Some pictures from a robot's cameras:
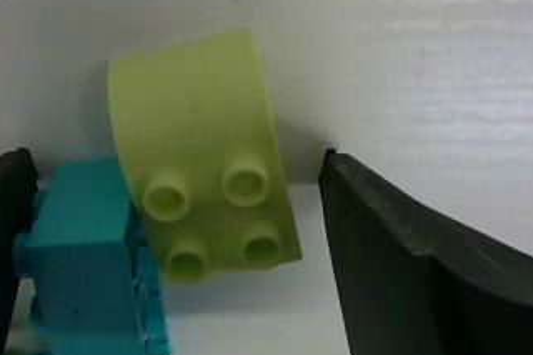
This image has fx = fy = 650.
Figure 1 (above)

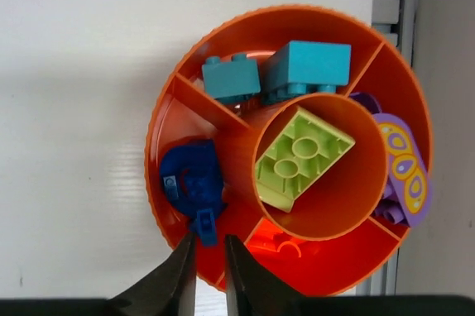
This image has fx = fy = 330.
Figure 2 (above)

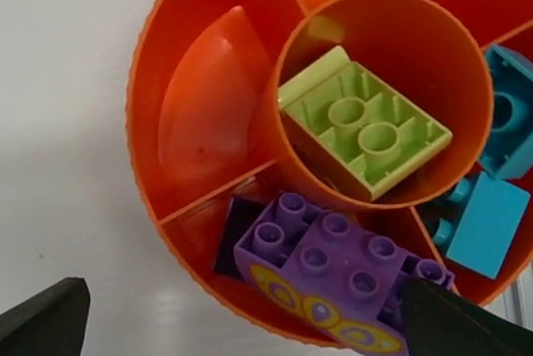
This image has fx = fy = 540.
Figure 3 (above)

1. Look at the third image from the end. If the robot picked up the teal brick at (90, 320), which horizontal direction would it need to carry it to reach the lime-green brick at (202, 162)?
Right
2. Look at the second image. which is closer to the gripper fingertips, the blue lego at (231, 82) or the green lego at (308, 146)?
The green lego
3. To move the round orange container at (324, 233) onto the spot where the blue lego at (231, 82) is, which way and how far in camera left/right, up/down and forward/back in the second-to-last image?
Left by 4.0 centimetres, up by 7.9 centimetres, forward by 3.6 centimetres
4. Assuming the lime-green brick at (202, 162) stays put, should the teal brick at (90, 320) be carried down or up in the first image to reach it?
Up
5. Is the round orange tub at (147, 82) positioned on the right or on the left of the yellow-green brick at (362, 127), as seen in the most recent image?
Left
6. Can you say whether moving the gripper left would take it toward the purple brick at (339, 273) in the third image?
No
